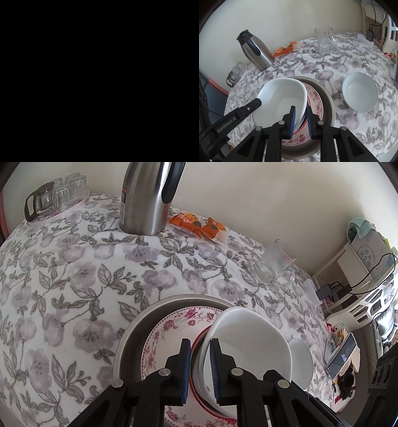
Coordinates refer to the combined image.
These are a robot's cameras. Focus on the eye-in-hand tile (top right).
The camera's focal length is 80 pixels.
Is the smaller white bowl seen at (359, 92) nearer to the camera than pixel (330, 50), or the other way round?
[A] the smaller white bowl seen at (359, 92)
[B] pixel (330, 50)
[A] the smaller white bowl seen at (359, 92)
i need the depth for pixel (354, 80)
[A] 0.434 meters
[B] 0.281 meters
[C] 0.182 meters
[C] 0.182 meters
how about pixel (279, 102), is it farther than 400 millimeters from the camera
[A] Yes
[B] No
[B] No
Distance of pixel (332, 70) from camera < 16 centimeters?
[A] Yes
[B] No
[B] No
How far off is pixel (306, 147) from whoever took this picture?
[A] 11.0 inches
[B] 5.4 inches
[B] 5.4 inches
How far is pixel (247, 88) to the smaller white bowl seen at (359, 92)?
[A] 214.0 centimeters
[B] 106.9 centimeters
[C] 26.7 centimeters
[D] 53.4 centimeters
[D] 53.4 centimeters
